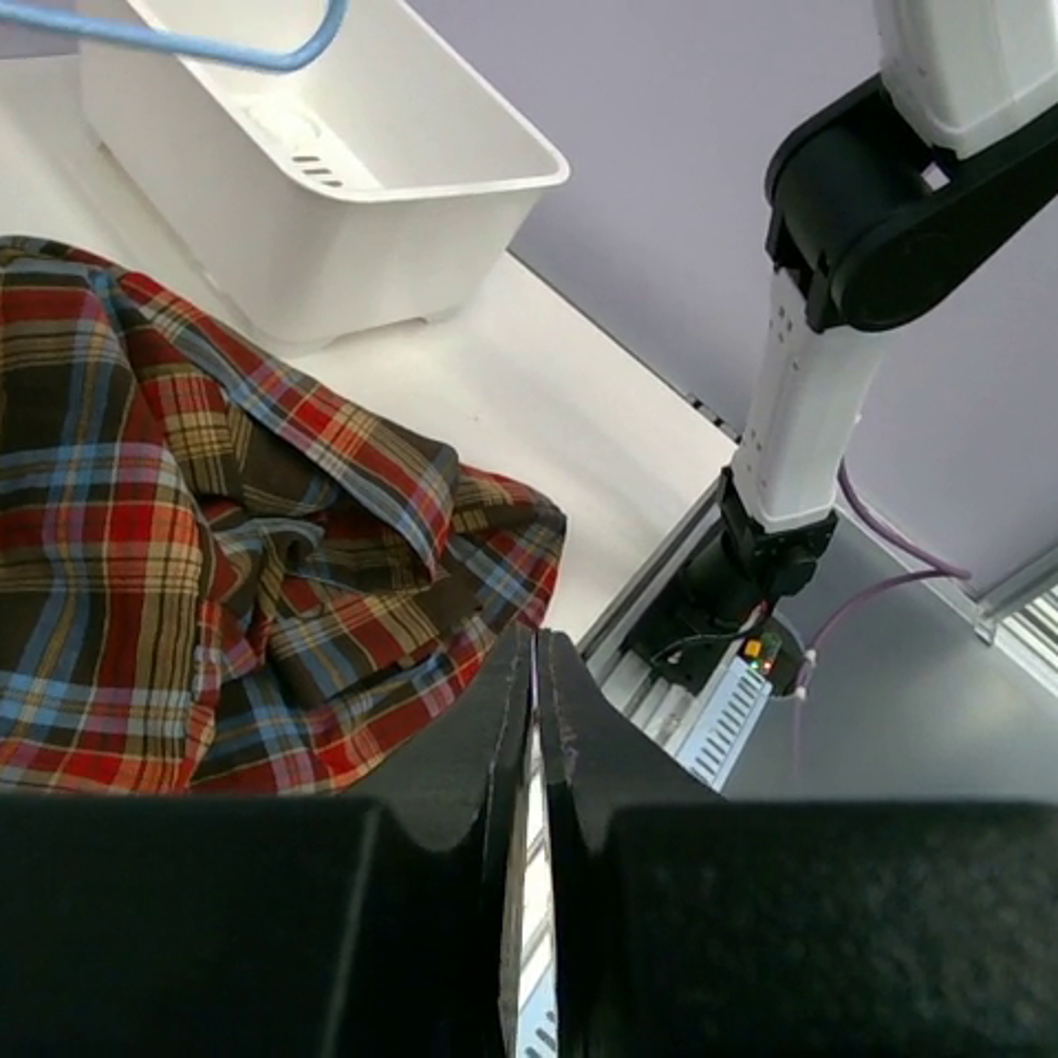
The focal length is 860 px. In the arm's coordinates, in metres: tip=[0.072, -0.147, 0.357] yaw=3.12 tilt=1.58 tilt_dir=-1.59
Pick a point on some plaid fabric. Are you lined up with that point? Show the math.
Plaid fabric: at (164, 571)
Where the gripper would land if lowered straight down: (208, 1032)
Gap right in the image ~ -0.078 m
Gap up in the image ~ 0.157 m
Image right, in the arm's axes = (cos(yaw), sin(yaw)) = (cos(3.12), sin(3.12)) = (-1.000, 0.022)
Image up, in the arm's axes = (-sin(yaw), cos(yaw)) = (-0.022, -1.000)
Move = gap right * image right + gap up * image up = -0.078 * (-1.000, 0.022) + 0.157 * (-0.022, -1.000) = (0.075, -0.159) m
Target = tip + move = (0.072, -0.147) + (0.075, -0.159) = (0.147, -0.306) m
Distance to move = sqrt(0.075**2 + (-0.159)**2) = 0.176 m
Lined up (within 0.02 m)? 0.176 >= 0.02, so no
